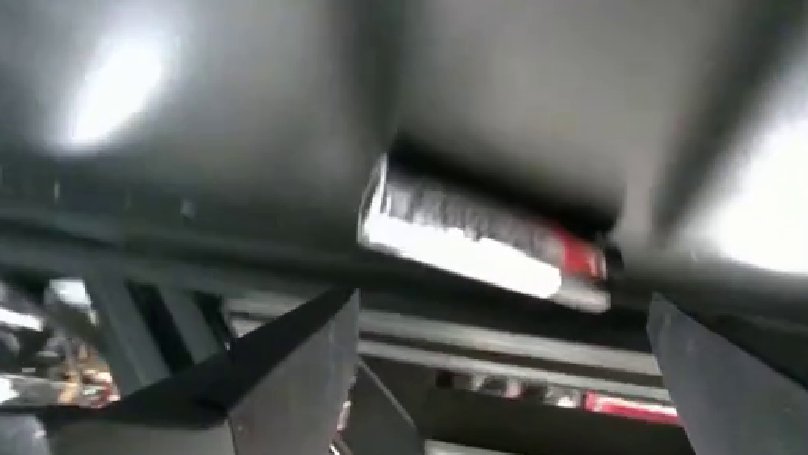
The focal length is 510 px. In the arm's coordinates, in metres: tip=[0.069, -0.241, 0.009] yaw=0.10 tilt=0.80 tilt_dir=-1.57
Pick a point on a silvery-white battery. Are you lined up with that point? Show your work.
Silvery-white battery: pixel (427, 224)
Going straight down, the gripper lands at: (504, 283)
Gap right in the image ≈ -0.016 m
Gap up in the image ≈ 0.017 m
Image right, in the arm's axes = (cos(yaw), sin(yaw)) = (cos(0.10), sin(0.10)) = (0.995, 0.100)
Image up, in the arm's axes = (-sin(yaw), cos(yaw)) = (-0.100, 0.995)
Move = gap right · image right + gap up · image up = -0.016 · (0.995, 0.100) + 0.017 · (-0.100, 0.995) = (-0.018, 0.015) m
Goal = tip + move = (0.069, -0.241) + (-0.018, 0.015) = (0.051, -0.226) m
Length of the move = √((-0.018)² + 0.015²) = 0.023 m
Lined up (within 0.02 m)? 0.023 ≥ 0.02, so no
